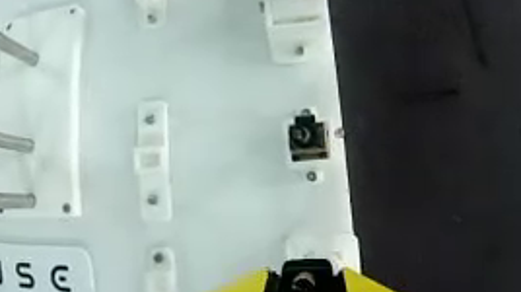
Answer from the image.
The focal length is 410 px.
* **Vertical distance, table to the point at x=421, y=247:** 0.000 m
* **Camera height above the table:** 0.205 m
